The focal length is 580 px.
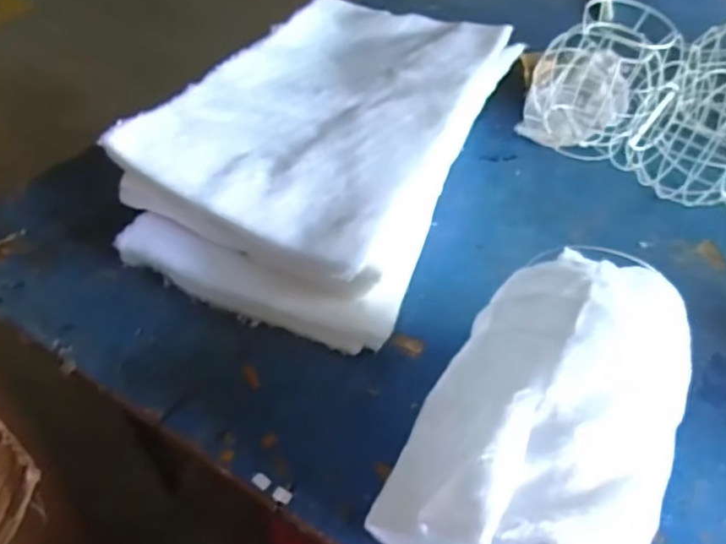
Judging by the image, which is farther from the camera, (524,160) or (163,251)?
(524,160)

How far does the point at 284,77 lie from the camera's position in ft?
2.072

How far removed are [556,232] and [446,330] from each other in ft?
0.585

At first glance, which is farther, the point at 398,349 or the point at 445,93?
the point at 445,93

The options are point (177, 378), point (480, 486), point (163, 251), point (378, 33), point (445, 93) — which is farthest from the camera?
point (378, 33)

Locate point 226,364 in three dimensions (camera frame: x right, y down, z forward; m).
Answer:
(-0.115, 0.078, 0.488)

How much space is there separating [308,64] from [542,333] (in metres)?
0.434

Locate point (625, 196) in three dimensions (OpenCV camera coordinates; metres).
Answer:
(0.293, -0.084, 0.654)

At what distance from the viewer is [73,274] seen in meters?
0.545

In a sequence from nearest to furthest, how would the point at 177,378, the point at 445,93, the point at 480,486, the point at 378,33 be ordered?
the point at 480,486
the point at 177,378
the point at 445,93
the point at 378,33

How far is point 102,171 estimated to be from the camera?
1.886 feet

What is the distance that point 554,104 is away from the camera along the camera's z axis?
74.7cm

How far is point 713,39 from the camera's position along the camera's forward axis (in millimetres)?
719

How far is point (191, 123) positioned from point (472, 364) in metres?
0.349

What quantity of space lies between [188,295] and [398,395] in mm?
211

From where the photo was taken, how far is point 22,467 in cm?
42.8

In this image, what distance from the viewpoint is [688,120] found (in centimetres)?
64.8

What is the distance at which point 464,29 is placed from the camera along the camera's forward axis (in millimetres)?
686

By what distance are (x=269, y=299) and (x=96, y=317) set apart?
0.155 meters

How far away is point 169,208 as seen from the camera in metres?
0.519

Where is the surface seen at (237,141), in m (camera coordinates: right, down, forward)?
(-0.120, -0.124, 0.550)

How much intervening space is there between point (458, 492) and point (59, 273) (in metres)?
0.426

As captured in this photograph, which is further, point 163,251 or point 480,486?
point 163,251
